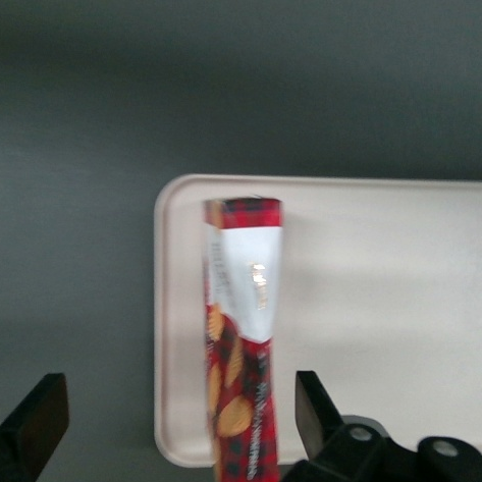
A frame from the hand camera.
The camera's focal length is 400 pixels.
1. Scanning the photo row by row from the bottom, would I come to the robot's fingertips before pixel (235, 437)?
No.
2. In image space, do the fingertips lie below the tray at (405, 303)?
Yes.
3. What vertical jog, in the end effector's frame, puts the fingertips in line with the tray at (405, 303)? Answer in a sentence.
Go 3.2 cm down.
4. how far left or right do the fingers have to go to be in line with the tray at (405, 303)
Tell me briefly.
For the tray at (405, 303): 19.8 cm right.
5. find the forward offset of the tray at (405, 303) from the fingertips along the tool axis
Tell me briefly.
About 20.2 cm along the axis.
